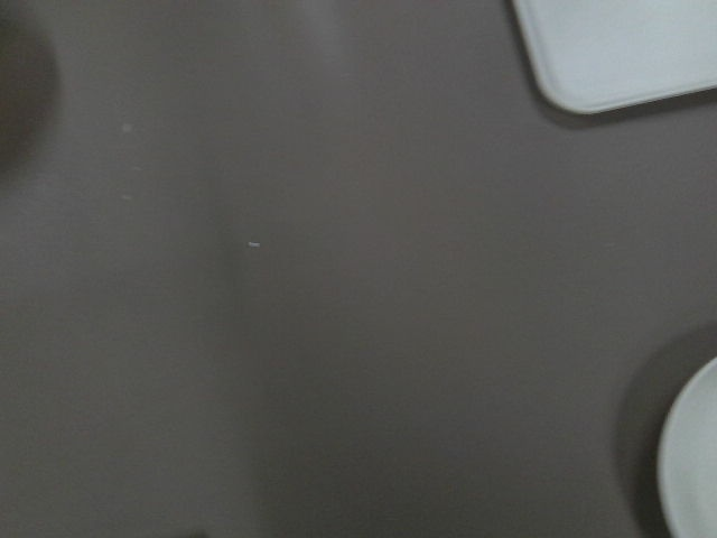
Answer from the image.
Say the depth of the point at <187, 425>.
33.8 centimeters.

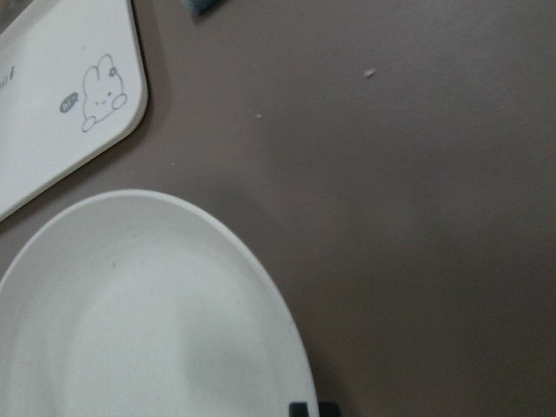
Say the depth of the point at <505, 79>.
19.9 centimeters.

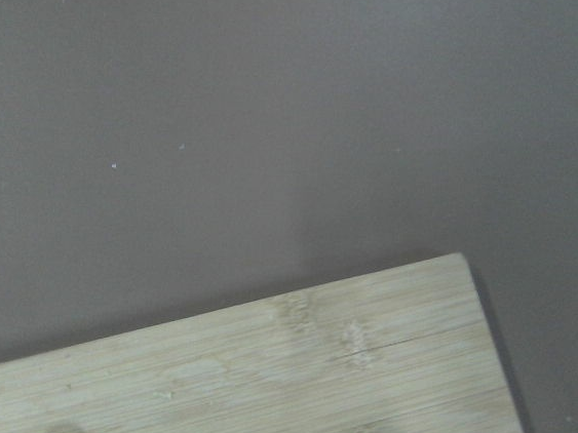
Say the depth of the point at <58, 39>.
26.2 centimeters.

